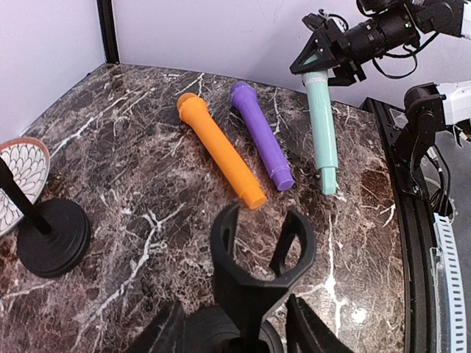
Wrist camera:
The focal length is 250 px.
**Question:** If the teal microphone at pixel 322,126 gets towed away from the middle of the image, which side goes last, left or right?
[1] right [2] left
**Answer:** 2

**Question:** Making a collage where they overlap and the real depth order is kept, which of the teal microphone at pixel 322,126 or the empty black stand clip at pixel 254,293 goes in front?
[1] the empty black stand clip [2] the teal microphone
**Answer:** 1

**Question:** In the camera image, does the teal microphone at pixel 322,126 fail to be on the gripper's left?
[1] yes [2] no
**Answer:** 1

